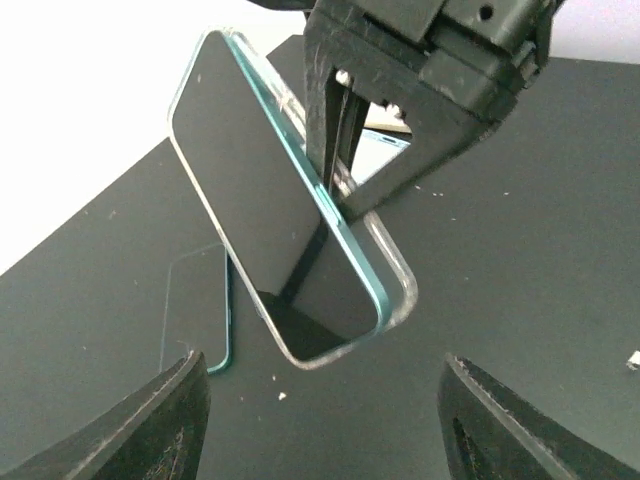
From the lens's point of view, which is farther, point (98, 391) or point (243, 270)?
point (98, 391)

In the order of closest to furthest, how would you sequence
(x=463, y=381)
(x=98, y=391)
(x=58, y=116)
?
(x=463, y=381), (x=98, y=391), (x=58, y=116)

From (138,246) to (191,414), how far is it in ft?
1.493

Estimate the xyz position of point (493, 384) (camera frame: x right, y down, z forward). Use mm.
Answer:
(35, 28, 78)

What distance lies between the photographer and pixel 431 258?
1.169ft

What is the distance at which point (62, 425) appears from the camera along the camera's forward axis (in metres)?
0.365

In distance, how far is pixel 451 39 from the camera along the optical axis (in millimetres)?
99

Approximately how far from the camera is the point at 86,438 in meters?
0.060

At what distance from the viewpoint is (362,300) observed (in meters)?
0.158

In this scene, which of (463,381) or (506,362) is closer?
(463,381)

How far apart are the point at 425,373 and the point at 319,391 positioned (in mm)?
84

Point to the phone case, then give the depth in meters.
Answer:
(403, 283), 0.161 meters

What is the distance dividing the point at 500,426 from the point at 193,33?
0.707m

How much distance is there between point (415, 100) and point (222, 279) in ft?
1.080

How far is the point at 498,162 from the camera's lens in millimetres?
402

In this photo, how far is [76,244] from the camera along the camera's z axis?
0.539 m

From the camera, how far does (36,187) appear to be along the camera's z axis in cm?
54.7

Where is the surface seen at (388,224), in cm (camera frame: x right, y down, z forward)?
(6.8, -1.8, 39.5)
